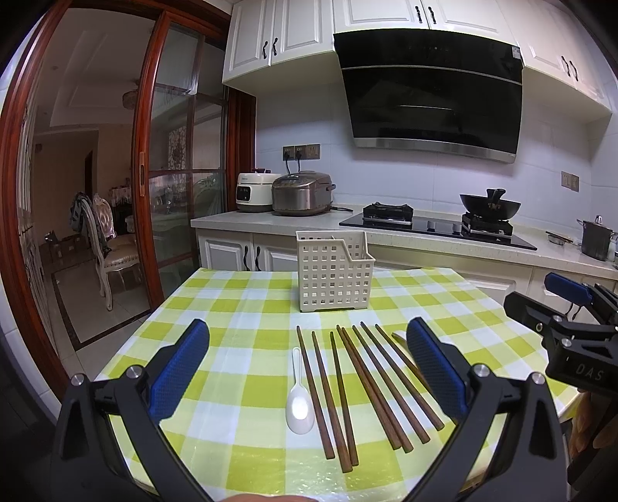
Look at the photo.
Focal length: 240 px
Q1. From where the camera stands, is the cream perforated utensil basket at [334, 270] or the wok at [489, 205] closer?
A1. cream perforated utensil basket

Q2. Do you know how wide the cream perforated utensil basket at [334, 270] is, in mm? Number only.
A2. 144

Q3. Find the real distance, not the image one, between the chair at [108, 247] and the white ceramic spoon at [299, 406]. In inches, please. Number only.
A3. 97.3

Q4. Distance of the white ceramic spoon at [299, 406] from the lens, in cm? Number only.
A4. 23.1

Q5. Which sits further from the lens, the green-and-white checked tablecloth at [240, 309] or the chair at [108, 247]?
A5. chair

